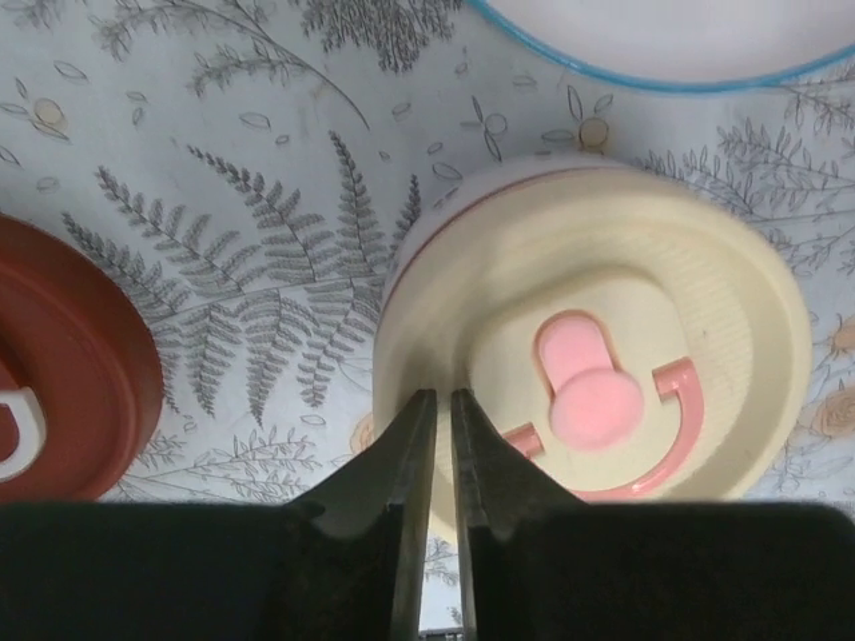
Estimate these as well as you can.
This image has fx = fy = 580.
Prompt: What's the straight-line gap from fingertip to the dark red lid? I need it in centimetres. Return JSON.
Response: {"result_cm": 14.5}

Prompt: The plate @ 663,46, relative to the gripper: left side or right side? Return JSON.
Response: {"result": "right"}

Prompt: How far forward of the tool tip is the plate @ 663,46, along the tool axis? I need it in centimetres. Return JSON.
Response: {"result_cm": 8.0}

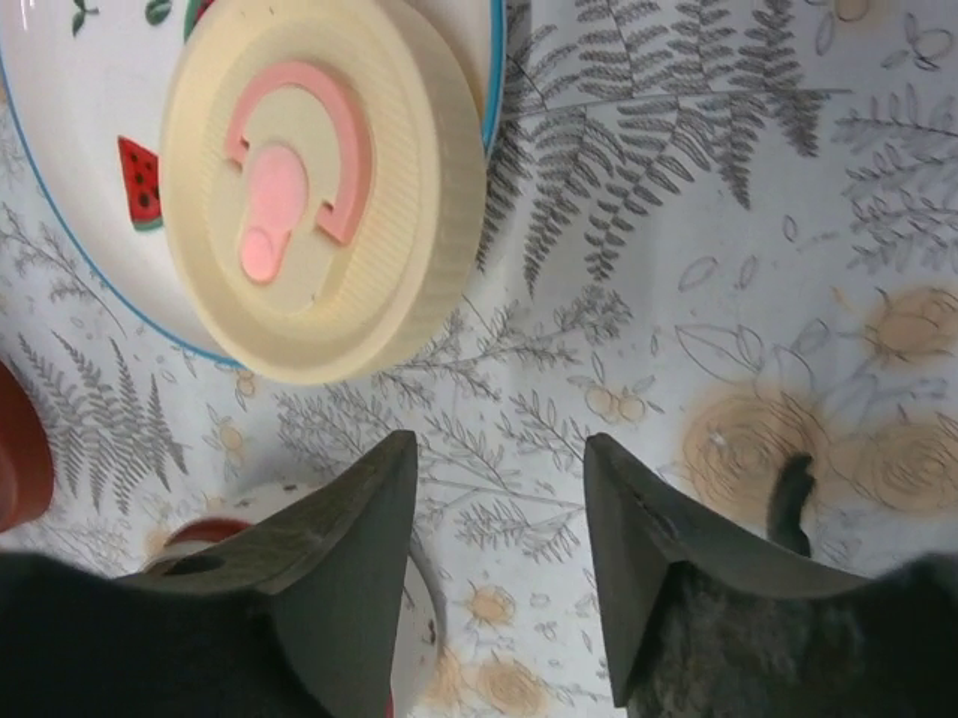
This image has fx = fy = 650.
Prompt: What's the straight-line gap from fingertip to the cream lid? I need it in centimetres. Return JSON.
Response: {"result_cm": 9.2}

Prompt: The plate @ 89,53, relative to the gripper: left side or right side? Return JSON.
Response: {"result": "left"}

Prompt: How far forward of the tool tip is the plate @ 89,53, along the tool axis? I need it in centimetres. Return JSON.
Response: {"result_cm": 15.9}

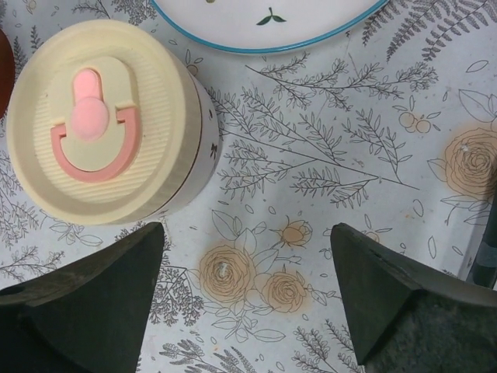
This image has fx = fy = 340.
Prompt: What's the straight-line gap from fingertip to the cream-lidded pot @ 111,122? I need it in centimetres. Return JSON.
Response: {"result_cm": 9.7}

